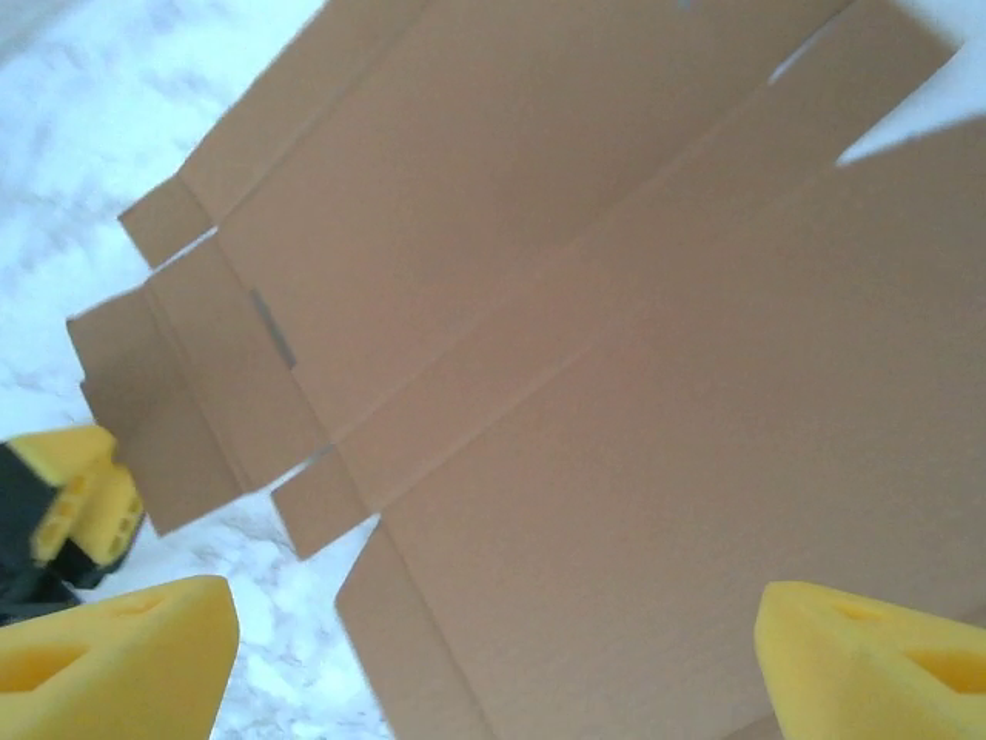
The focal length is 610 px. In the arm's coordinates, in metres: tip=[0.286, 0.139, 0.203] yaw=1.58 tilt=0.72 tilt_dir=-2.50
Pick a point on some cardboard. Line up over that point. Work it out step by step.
Cardboard: pixel (546, 269)
Spot straight below the gripper: (703, 510)
Gap right in the image ≈ -0.071 m
Gap up in the image ≈ 0.116 m
Image right, in the arm's axes = (cos(yaw), sin(yaw)) = (cos(1.58), sin(1.58)) = (-0.009, 1.000)
Image up, in the arm's axes = (-sin(yaw), cos(yaw)) = (-1.000, -0.009)
Move = gap right · image right + gap up · image up = -0.071 · (-0.009, 1.000) + 0.116 · (-1.000, -0.009) = (-0.115, -0.072) m
Target = tip + move = (0.286, 0.139) + (-0.115, -0.072) = (0.171, 0.067) m
Length of the move = √((-0.115)² + (-0.072)²) = 0.136 m
Lined up to begin with (within 0.02 m)? 0.136 ≥ 0.02, so no
